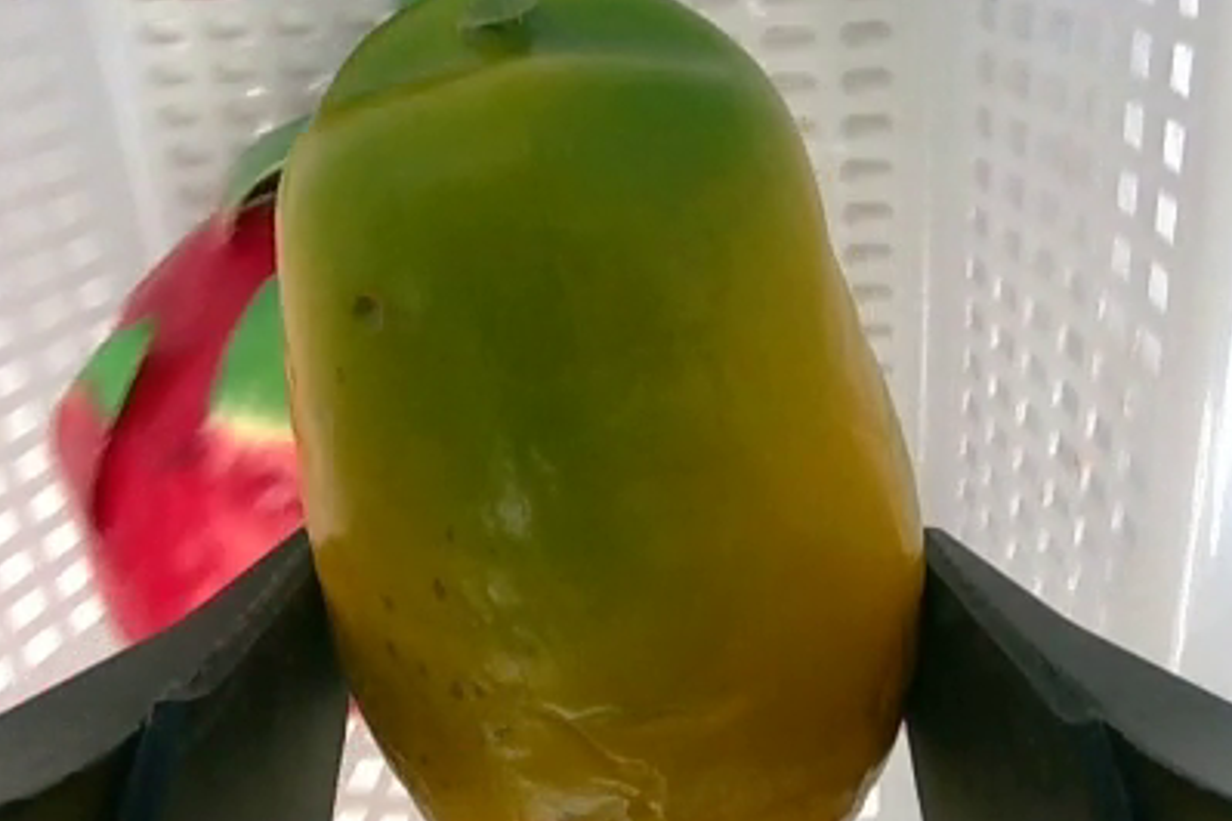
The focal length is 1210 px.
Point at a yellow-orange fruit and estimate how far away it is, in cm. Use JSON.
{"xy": [603, 476], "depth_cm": 10.6}
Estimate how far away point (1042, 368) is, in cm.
22.4
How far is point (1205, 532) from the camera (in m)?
0.17
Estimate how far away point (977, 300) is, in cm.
25.3
